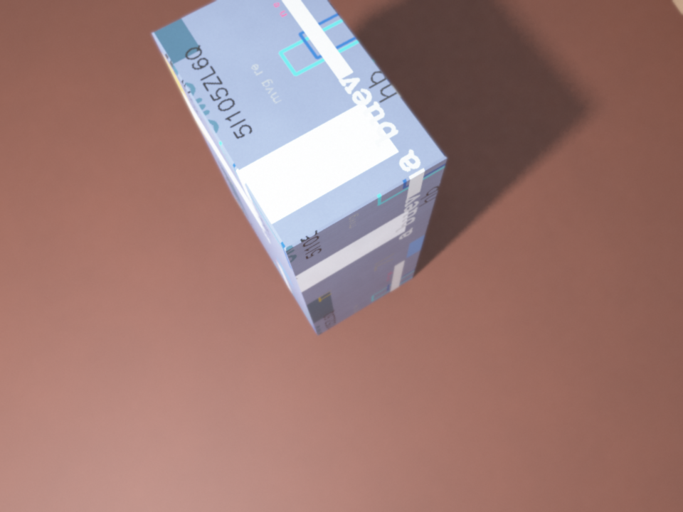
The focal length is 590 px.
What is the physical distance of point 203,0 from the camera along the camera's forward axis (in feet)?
1.384

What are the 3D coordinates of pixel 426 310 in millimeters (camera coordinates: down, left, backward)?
(32, -50, -345)

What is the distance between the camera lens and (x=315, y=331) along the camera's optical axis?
340 mm

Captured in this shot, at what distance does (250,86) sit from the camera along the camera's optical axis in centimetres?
21.8

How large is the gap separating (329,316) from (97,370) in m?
0.141

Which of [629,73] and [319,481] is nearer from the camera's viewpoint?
[319,481]

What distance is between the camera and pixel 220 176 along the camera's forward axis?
1.238ft

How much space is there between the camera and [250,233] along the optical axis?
0.364m

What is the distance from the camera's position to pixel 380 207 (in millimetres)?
212

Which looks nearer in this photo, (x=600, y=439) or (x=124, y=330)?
(x=600, y=439)

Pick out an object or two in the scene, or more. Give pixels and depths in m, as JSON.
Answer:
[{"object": "box", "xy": [309, 146], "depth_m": 0.209}]

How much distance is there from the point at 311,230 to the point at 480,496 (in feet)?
0.645

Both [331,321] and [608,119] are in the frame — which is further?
[608,119]

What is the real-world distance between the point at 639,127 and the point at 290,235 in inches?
11.25

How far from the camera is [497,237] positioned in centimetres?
35.8

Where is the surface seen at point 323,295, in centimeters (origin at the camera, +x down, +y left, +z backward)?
(1.8, 0.8, -27.2)

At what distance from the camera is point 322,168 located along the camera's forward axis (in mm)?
206

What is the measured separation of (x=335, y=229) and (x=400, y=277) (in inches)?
5.20
